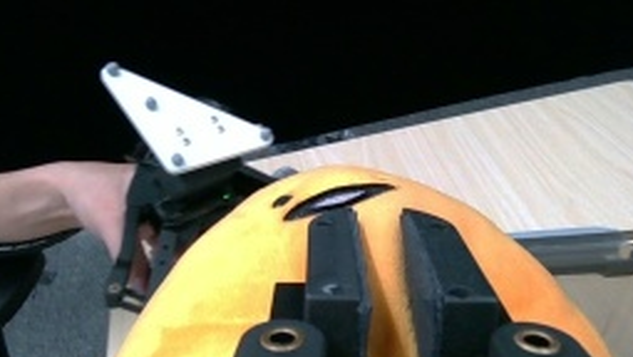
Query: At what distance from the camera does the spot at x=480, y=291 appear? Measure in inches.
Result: 2.9
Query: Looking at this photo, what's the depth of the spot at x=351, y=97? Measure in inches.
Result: 48.2
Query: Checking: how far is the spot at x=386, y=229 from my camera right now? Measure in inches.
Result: 4.5
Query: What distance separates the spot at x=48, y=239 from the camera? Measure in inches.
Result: 16.1
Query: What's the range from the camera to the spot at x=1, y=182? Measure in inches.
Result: 15.2
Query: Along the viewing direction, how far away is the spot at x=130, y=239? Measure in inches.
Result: 11.9
